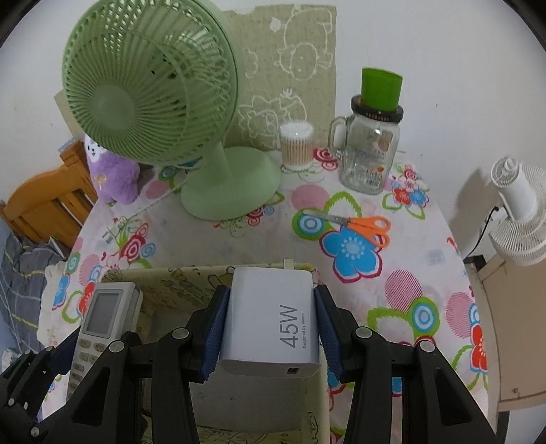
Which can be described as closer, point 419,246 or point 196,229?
point 419,246

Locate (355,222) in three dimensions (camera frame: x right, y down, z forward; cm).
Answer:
(11.5, -0.1, 29.5)

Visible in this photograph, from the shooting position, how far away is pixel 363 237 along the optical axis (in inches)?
11.00

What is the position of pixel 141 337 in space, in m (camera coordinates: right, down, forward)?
(-0.146, 0.125, 0.186)

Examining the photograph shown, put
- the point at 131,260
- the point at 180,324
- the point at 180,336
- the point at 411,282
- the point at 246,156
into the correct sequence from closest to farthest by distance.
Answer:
1. the point at 180,336
2. the point at 180,324
3. the point at 411,282
4. the point at 131,260
5. the point at 246,156

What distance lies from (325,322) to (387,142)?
25.8 cm

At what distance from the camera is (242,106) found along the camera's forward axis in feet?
1.194

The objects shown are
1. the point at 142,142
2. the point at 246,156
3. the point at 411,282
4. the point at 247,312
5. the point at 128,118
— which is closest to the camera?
the point at 247,312

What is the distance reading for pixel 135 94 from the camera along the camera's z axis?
131 mm

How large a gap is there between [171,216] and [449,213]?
0.811 meters

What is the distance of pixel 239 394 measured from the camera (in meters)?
0.168

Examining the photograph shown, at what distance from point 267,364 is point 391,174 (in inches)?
15.16

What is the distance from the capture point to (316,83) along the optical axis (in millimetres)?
326

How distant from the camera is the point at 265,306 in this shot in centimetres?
9.9

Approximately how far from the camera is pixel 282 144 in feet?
1.157

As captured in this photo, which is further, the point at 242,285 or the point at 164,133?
the point at 164,133

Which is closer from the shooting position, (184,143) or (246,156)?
(184,143)

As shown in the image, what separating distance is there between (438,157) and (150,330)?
26.03 inches

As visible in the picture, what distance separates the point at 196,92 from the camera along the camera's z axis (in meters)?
0.145

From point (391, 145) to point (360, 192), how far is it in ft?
0.325

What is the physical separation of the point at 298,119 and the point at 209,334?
398 millimetres

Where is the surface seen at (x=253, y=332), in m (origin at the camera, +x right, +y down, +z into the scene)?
(-0.009, 0.048, 0.087)

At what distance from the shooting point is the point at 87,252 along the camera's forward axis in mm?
314
